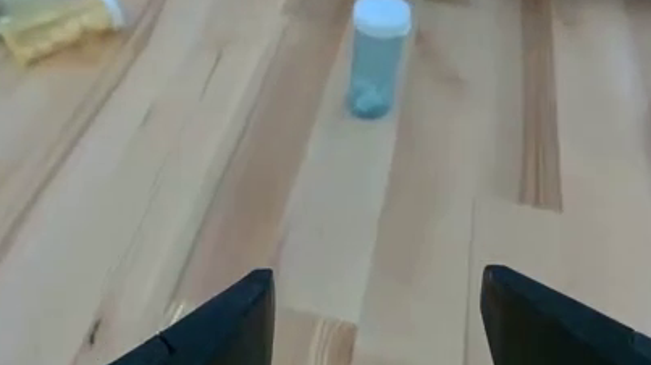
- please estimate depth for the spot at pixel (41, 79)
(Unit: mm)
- Relative to the camera, the spot at pixel (41, 79) sits at a depth of 292 mm.
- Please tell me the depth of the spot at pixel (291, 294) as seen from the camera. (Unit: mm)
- Along the camera's viewing axis, the spot at pixel (291, 294) is 221 mm out.
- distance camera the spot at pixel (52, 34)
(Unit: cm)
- Looking through the camera, the spot at pixel (52, 34) is about 30 cm away.
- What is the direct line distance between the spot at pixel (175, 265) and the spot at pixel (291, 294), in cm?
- From the spot at pixel (175, 265) to the spot at pixel (291, 294) it is 5 cm.
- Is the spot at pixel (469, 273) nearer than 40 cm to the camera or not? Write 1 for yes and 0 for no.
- 1
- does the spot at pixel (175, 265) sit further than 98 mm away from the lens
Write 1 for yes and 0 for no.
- 1
